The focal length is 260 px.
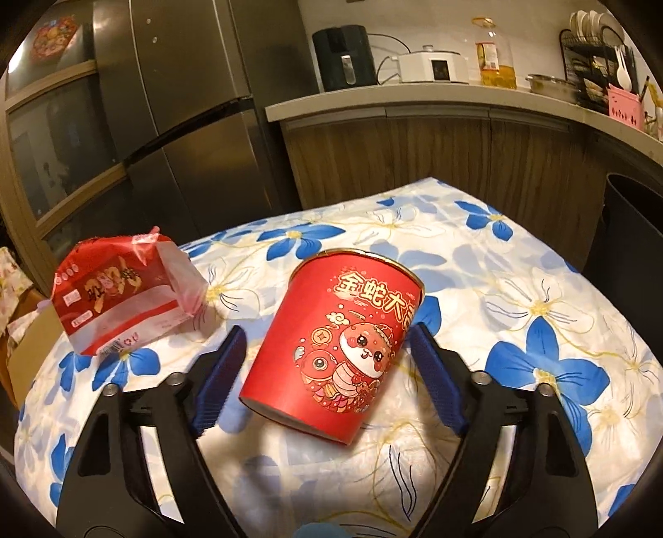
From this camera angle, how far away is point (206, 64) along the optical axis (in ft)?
1.514

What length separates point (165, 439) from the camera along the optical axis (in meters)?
0.043

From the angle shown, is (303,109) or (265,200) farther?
(265,200)

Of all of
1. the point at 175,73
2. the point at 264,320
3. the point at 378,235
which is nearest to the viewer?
the point at 264,320

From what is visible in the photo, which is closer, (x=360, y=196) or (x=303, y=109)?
(x=303, y=109)

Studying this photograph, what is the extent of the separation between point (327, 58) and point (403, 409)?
105.7 cm

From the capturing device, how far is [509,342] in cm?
12.3

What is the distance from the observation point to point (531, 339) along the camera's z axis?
0.394 feet

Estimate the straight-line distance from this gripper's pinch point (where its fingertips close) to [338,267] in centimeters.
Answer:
3.6

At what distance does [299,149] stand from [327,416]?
0.764 m

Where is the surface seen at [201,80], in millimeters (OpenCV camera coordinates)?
(-351, -507, 494)

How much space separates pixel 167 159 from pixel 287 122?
0.438 meters

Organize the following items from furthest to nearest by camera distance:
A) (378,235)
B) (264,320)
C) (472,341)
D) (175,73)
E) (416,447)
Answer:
(175,73) → (378,235) → (264,320) → (472,341) → (416,447)

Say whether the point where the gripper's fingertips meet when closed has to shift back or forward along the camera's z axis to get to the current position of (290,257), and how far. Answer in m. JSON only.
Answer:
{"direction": "forward", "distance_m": 0.120}

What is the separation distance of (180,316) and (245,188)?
61.0 cm

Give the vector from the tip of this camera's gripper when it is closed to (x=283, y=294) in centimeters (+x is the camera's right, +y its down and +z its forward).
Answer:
(-3.8, -1.1, 7.3)

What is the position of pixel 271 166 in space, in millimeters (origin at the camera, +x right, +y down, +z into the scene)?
(-170, -288, 702)

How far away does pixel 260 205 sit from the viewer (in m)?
0.732

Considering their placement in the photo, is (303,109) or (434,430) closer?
(434,430)

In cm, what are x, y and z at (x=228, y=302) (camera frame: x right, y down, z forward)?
(-8.6, 3.4, 20.5)

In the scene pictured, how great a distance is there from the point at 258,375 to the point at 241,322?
103 mm

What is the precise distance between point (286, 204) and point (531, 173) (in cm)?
79.1

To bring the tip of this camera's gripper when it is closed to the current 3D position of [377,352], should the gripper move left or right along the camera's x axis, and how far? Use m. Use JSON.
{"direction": "right", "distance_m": 0.019}

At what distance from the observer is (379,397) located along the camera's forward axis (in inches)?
4.61

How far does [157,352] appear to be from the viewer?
0.541 feet

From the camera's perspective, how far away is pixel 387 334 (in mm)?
101

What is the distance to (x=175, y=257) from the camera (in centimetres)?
15.1
